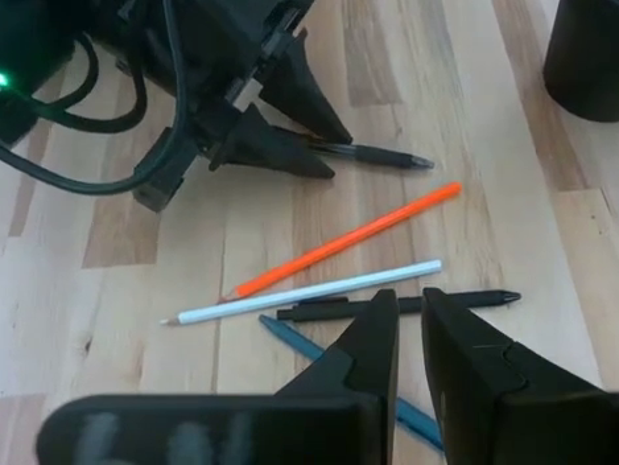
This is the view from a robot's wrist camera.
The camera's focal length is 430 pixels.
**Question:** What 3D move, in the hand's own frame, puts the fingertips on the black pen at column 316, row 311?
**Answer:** 42mm to the left; 79mm down; 126mm forward.

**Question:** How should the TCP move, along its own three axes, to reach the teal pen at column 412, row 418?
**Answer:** 13mm to the right; 121mm down; 85mm forward.

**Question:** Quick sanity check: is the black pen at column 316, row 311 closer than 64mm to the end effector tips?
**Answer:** No.

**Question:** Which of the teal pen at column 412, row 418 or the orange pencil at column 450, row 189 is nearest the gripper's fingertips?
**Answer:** The teal pen.

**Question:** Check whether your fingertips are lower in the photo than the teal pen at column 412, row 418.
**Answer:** No.

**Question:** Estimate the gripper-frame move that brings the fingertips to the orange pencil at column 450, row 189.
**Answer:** 45mm to the right; 21mm down; 187mm forward.

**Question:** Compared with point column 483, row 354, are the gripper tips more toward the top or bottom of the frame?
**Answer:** Top.

